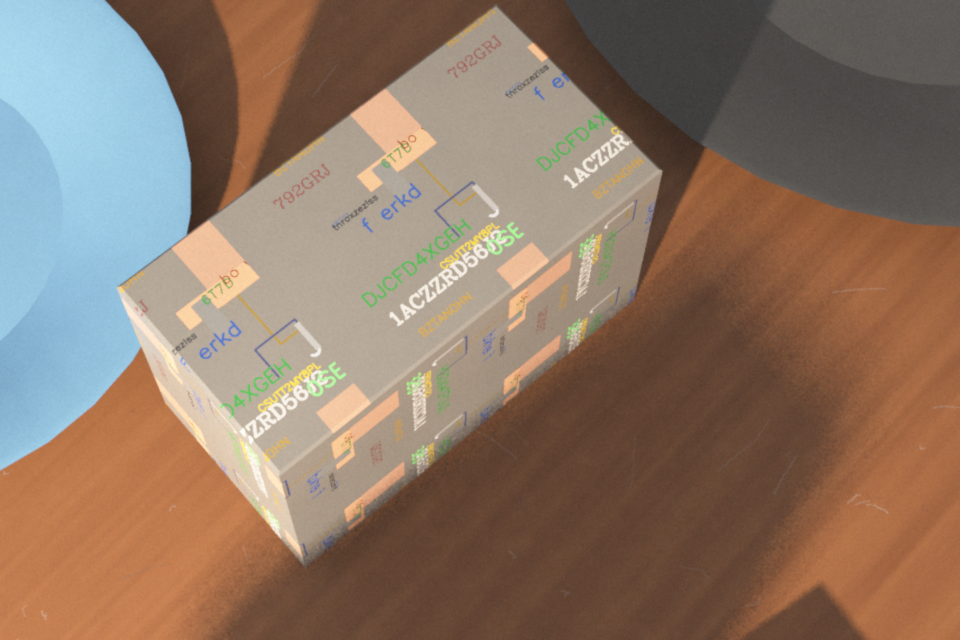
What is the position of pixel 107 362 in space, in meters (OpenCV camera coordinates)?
(-0.101, 0.011, 0.519)

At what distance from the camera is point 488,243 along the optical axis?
0.46 meters

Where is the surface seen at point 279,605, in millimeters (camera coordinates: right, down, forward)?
(-54, 76, 513)

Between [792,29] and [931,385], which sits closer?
[931,385]

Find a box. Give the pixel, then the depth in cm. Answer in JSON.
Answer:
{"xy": [396, 281], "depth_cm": 45.7}

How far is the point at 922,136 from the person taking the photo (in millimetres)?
555

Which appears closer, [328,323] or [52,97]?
[328,323]

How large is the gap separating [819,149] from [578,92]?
10.2cm

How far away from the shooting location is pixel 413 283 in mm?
457

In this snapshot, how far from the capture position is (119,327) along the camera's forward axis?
1.720 ft

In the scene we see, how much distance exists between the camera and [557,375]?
1.765ft

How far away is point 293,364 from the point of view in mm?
449

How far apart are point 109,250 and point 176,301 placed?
91 mm

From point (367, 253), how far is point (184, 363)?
5.1 centimetres

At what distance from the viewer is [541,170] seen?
46.8 cm

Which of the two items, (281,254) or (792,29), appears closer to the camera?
(281,254)

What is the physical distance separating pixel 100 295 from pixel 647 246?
155mm

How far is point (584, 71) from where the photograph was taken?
0.57 meters
